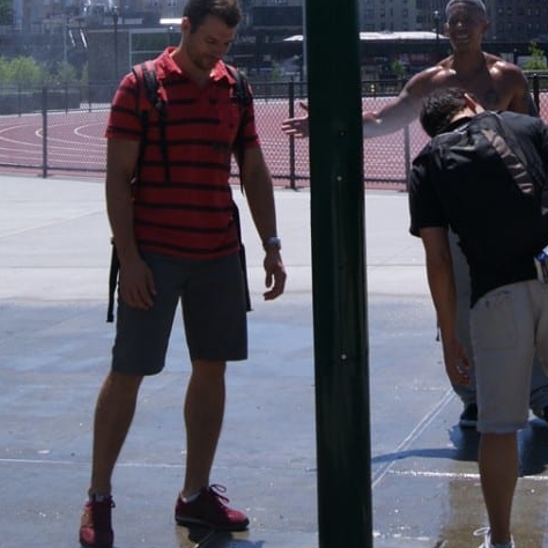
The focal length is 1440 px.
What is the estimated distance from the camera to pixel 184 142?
457cm

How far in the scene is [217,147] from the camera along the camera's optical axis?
15.2 feet

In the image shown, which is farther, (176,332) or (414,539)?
(176,332)

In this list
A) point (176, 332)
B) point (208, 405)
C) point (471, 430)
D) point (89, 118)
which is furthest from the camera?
point (89, 118)

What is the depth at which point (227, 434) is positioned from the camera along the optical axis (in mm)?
6032

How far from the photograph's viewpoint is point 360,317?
14.0ft

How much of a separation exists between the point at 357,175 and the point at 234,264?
657 mm

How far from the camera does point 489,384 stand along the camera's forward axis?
413 cm

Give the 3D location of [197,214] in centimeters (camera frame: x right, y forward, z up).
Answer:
(-25, 462, 19)

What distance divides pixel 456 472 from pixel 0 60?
74.6 metres

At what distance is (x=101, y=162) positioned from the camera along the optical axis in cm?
2732

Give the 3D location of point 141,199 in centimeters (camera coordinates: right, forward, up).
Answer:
(-42, 462, 24)

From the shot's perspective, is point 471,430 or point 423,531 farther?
point 471,430

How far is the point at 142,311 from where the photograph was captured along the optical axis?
15.2ft

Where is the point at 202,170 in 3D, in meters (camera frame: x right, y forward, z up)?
(-0.23, 4.61, 0.33)

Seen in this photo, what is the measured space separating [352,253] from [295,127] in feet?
3.33

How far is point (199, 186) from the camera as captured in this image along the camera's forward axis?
15.1 ft

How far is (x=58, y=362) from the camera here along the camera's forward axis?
7.58 metres

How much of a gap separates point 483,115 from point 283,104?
43.6 m

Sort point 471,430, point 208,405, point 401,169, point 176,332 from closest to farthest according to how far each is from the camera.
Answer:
1. point 208,405
2. point 471,430
3. point 176,332
4. point 401,169

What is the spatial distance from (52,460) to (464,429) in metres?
1.67

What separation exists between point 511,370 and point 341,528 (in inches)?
28.1
